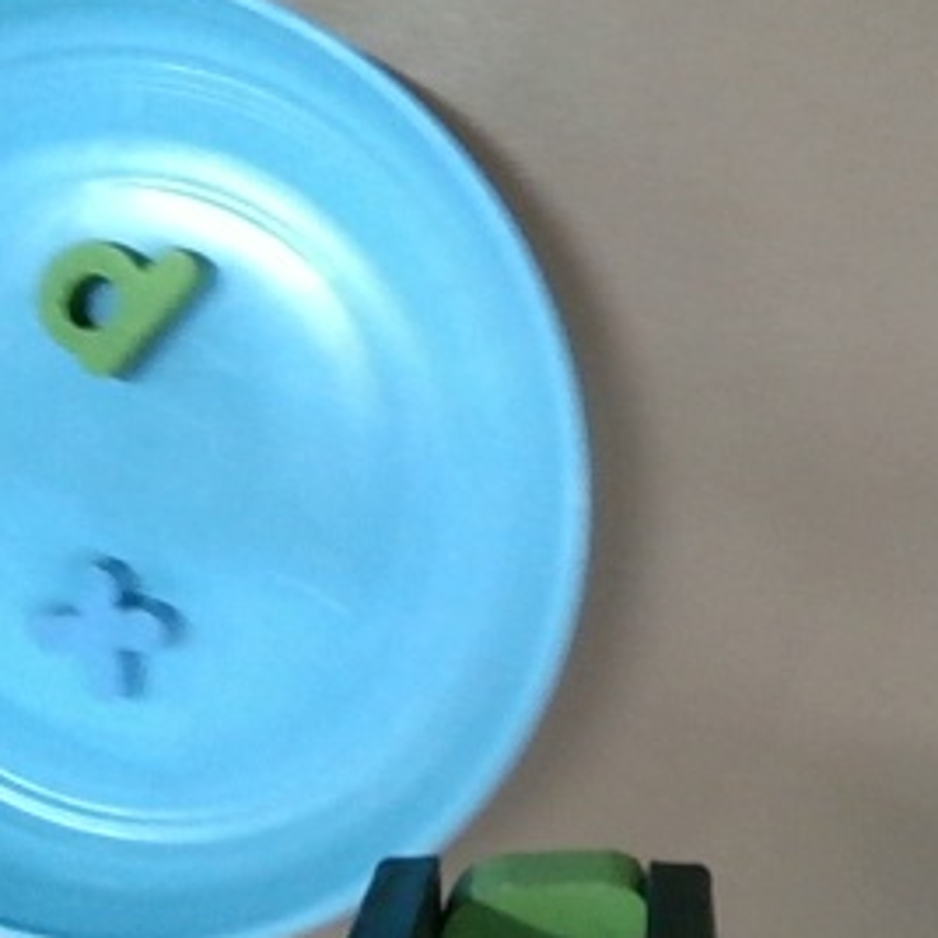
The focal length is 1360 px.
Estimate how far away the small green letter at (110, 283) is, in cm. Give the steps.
Actual span ≈ 2.6 cm
Opposite edges: (70, 247), (163, 331)
Apparent span = √((163 - 70)² + (331 - 247)²) = 125 px
Distance from the camera = focal length × actual span / apparent span = 1360 × 2.6 / 125 = 28.3 cm
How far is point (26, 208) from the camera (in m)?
0.277
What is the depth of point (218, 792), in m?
0.290
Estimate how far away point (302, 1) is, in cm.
27.0
